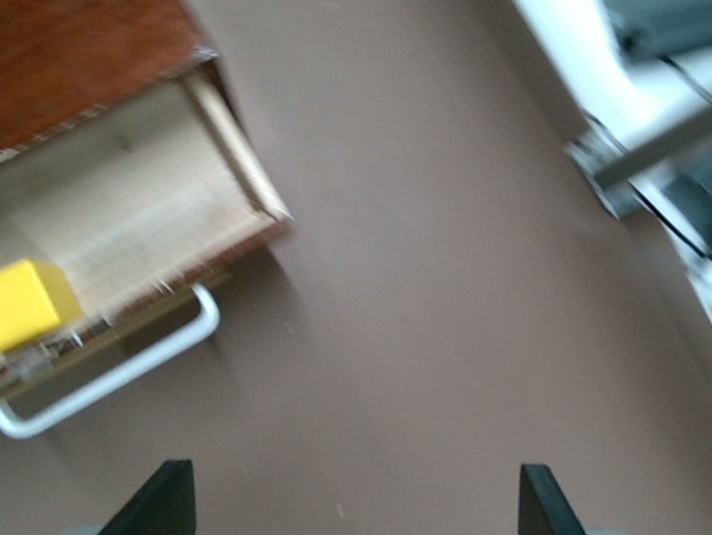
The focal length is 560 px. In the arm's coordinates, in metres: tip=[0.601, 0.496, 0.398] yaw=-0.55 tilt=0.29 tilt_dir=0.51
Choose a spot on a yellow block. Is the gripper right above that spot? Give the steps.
Yellow block: pixel (17, 303)
Where the gripper would land: (326, 391)
Offset right in the picture ≈ -0.211 m
Offset up in the picture ≈ 0.075 m
Picture right, in the arm's axes = (cos(yaw), sin(yaw)) = (cos(-0.55), sin(-0.55)) = (0.853, -0.523)
Picture up, in the arm's axes = (-sin(yaw), cos(yaw)) = (0.523, 0.853)
Move = offset right × picture right + offset up × picture up = -0.211 × (0.853, -0.523) + 0.075 × (0.523, 0.853) = (-0.141, 0.174) m
Target = tip + move = (0.601, 0.496) + (-0.141, 0.174) = (0.460, 0.670) m
Distance to move = √((-0.141)² + 0.174²) = 0.224 m
Lined up (within 0.02 m)? 0.224 ≥ 0.02, so no
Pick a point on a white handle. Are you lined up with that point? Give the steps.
White handle: pixel (17, 428)
Where the gripper would land: (326, 391)
Offset right in the picture ≈ -0.215 m
Offset up in the picture ≈ -0.010 m
Picture right, in the arm's axes = (cos(yaw), sin(yaw)) = (cos(-0.55), sin(-0.55)) = (0.853, -0.523)
Picture up, in the arm's axes = (-sin(yaw), cos(yaw)) = (0.523, 0.853)
Move = offset right × picture right + offset up × picture up = -0.215 × (0.853, -0.523) + (-0.010) × (0.523, 0.853) = (-0.189, 0.104) m
Target = tip + move = (0.601, 0.496) + (-0.189, 0.104) = (0.412, 0.600) m
Distance to move = √((-0.189)² + 0.104²) = 0.216 m
Lined up (within 0.02 m)? 0.216 ≥ 0.02, so no
